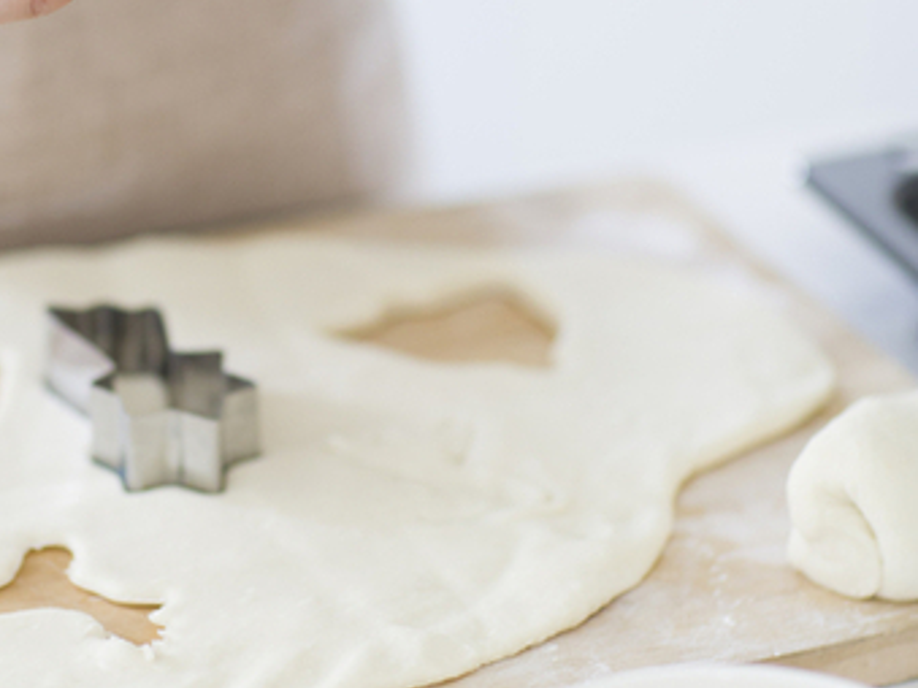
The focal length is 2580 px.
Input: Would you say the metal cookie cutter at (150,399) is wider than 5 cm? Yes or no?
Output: No
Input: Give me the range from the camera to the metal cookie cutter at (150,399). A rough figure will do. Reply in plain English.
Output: The metal cookie cutter at (150,399) is at a depth of 67 cm.
